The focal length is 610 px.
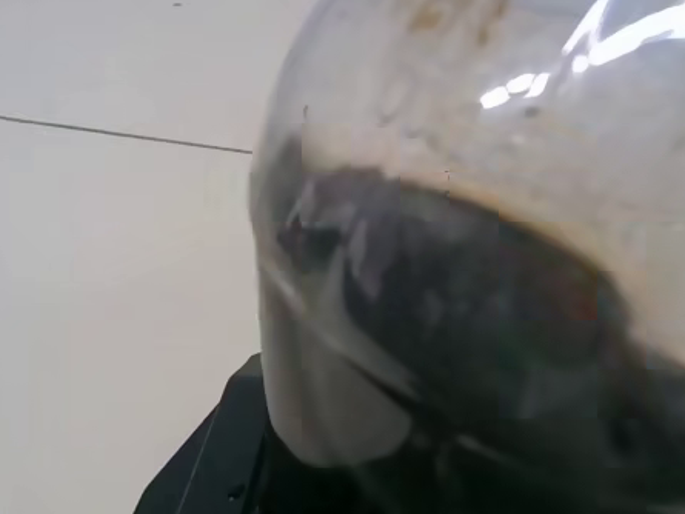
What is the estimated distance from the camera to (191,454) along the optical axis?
0.07 m

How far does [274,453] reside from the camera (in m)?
0.07

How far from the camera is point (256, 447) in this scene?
0.07 metres

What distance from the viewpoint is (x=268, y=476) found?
67 millimetres
